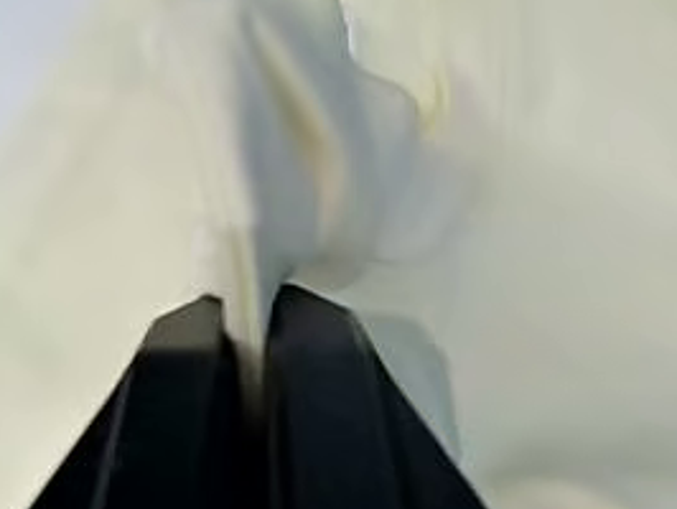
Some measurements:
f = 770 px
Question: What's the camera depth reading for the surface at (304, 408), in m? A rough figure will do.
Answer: roughly 0.07 m

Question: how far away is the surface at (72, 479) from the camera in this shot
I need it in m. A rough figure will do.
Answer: roughly 0.06 m

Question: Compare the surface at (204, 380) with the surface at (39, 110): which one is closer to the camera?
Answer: the surface at (204, 380)

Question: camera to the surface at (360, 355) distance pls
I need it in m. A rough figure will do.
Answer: roughly 0.07 m

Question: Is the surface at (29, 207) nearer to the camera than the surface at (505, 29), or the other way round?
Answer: the surface at (29, 207)

